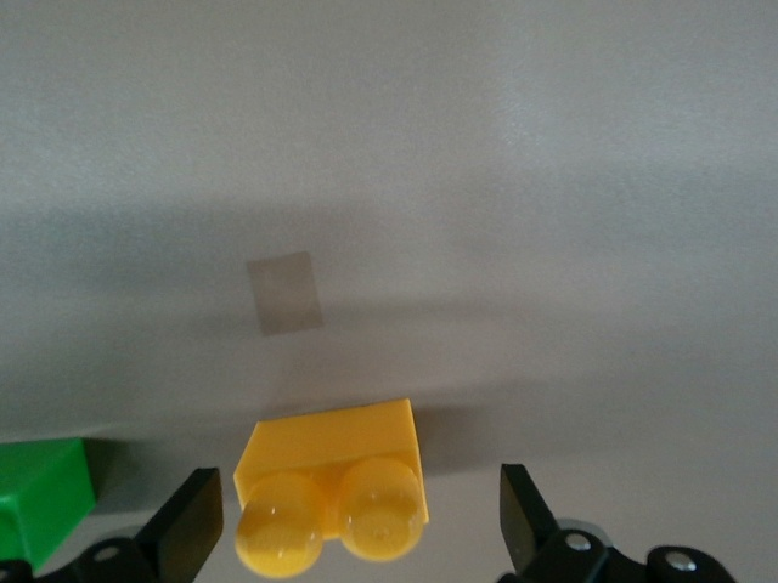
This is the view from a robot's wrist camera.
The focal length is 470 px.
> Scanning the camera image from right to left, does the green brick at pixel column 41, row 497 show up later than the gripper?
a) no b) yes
b) yes
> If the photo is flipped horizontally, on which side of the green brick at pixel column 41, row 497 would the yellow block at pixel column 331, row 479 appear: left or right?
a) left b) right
a) left
